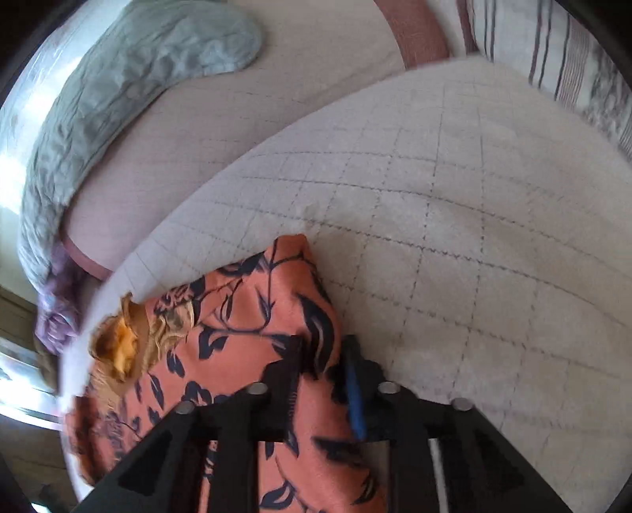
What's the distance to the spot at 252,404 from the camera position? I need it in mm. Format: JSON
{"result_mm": 65}

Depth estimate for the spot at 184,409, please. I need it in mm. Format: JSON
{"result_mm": 58}

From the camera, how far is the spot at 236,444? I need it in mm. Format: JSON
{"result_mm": 48}

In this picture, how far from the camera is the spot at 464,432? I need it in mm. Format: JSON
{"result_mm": 47}

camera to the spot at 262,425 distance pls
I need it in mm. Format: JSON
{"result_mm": 60}

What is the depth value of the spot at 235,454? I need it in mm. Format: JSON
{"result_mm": 45}

